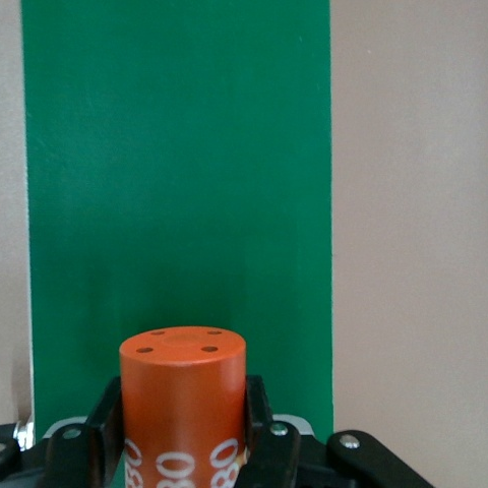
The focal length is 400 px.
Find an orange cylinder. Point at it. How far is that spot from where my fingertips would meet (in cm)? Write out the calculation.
Where the fingertips would meet: pixel (186, 397), depth ≈ 16.4 cm
Orange cylinder: pixel (182, 373), depth ≈ 12.1 cm
Ahead = object depth - fingertip depth = 12.1 - 16.4 = -4.3 cm
Right of the fingertips ≈ 0.1 cm
Down from the fingertips ≈ -2.4 cm
Straight-line distance = sqrt(ahead^2 + right^2 + down^2) = sqrt((-4.3)^2 + 0.1^2 + (-2.4)^2) = 4.9 cm
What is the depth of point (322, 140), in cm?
20.3
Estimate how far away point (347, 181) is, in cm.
29.5
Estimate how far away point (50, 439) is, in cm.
11.4
